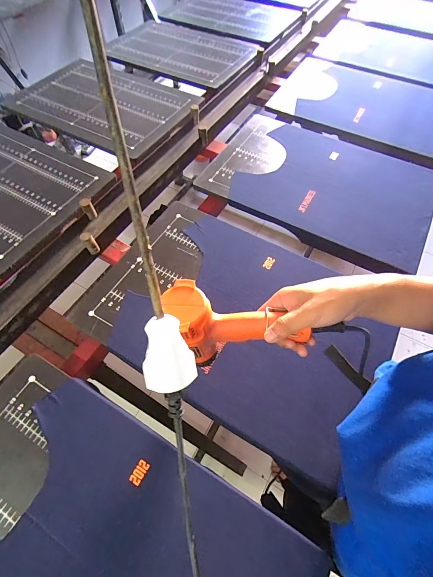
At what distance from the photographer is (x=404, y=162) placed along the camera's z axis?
34.88 inches

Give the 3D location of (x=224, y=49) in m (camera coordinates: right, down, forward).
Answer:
(0.039, -1.117, 1.349)

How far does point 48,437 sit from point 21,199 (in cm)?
61.8

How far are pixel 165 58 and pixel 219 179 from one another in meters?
0.839

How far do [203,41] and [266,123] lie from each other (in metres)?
0.727

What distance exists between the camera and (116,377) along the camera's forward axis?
2.182ft

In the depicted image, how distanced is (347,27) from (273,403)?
169.2 cm

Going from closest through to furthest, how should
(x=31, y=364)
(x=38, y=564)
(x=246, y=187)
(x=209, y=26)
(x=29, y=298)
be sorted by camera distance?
(x=38, y=564) < (x=31, y=364) < (x=29, y=298) < (x=246, y=187) < (x=209, y=26)

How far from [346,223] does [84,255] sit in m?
0.647

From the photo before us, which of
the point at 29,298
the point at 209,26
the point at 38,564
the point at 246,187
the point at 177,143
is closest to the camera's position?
the point at 38,564

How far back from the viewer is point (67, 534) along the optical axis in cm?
42.0

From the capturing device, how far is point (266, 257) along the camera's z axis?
68.5 centimetres

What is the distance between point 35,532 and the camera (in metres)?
0.421

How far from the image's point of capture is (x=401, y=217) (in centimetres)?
76.9

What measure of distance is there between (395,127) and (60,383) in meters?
1.247

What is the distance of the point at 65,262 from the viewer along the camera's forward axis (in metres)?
0.670

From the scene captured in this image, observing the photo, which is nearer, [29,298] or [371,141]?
[29,298]

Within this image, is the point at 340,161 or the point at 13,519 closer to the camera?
the point at 13,519

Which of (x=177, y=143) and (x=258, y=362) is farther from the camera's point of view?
(x=177, y=143)

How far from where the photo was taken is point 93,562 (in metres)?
0.404

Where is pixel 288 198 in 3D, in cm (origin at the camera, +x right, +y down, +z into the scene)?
(19.5, -24.5, 78.5)

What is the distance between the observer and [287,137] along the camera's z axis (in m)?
0.947

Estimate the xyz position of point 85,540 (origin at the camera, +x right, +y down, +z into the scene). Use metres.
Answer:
(-0.188, 0.362, 0.415)
